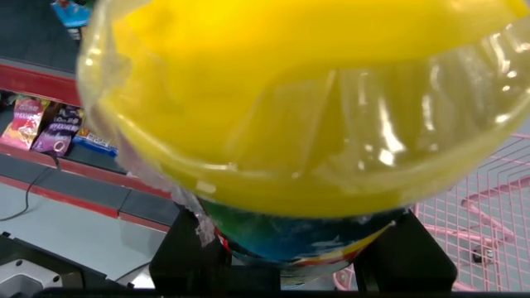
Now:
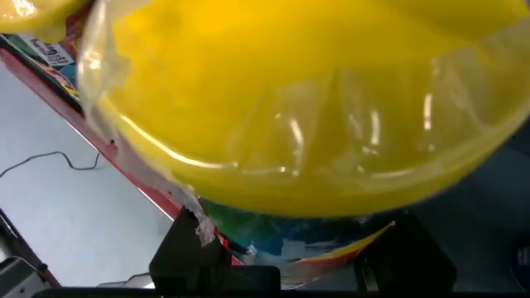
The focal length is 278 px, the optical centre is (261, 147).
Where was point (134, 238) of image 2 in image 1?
[102, 258]
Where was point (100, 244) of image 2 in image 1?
hidden
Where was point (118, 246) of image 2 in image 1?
hidden
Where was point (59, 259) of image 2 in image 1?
out of view
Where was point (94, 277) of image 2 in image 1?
out of view
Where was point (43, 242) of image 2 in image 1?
out of view
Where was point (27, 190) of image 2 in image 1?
out of view
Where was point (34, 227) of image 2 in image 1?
out of view
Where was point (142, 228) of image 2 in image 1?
[106, 245]
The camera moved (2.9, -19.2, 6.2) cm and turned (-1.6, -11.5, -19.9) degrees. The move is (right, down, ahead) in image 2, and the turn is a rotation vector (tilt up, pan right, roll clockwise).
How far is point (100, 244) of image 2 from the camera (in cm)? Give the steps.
In image 1: hidden, so can't triangulate
Depth ≈ 125.0 cm
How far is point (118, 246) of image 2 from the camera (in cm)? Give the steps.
In image 1: hidden, so can't triangulate
Depth ≈ 123.8 cm
